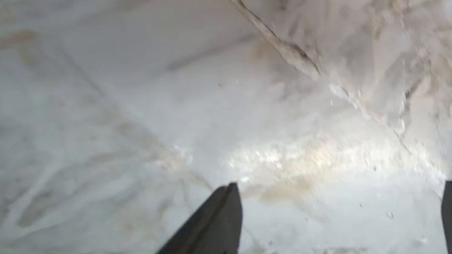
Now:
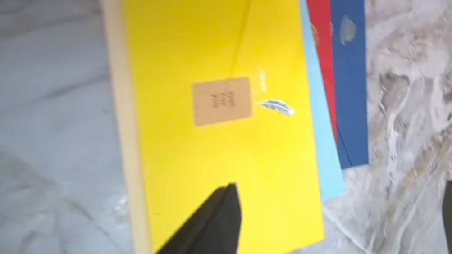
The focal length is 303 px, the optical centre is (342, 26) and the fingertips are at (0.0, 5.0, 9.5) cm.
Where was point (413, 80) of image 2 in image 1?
out of view
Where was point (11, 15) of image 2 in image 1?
out of view
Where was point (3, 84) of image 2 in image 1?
[130, 56]
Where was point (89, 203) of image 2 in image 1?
[210, 177]
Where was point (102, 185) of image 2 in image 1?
[222, 159]
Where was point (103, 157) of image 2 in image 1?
[220, 131]
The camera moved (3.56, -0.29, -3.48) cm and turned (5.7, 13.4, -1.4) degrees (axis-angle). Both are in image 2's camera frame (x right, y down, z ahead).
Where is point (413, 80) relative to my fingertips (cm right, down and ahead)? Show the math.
In image 1: out of view, so can't triangulate
Estimated depth ≈ 27.9 cm
Right of the camera ≈ 6.6 cm
Down from the camera ≈ 4.7 cm
Offset = (right, down, depth) - fingertips = (6.6, 4.7, 27.9) - (0.0, 5.0, 9.5) = (6.6, -0.3, 18.4) cm
Between the fingers? no
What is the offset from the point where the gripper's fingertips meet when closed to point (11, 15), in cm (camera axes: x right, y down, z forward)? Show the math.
In image 1: out of view, so can't triangulate
Estimated depth ≈ 16.3 cm
Right of the camera = (x - centre x) · depth / focal length = (11 - 342) · 16.3 / 303 = -17.8 cm
Down from the camera = (y - centre y) · depth / focal length = (15 - 26) · 16.3 / 303 = -0.6 cm
Offset = (right, down, depth) - fingertips = (-17.8, -0.6, 16.3) - (0.0, 5.0, 9.5) = (-17.8, -5.6, 6.8) cm
Between the fingers? no
